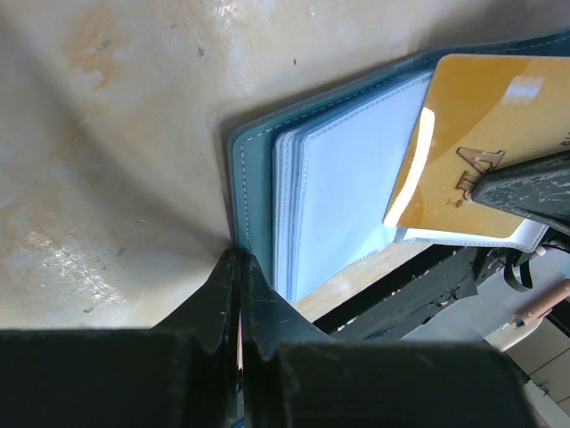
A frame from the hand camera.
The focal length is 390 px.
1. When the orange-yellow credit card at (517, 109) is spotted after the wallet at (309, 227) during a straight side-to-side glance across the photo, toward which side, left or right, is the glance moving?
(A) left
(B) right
(B)
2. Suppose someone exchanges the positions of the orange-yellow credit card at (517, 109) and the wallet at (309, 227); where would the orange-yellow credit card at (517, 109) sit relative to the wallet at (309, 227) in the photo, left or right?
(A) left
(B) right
(A)
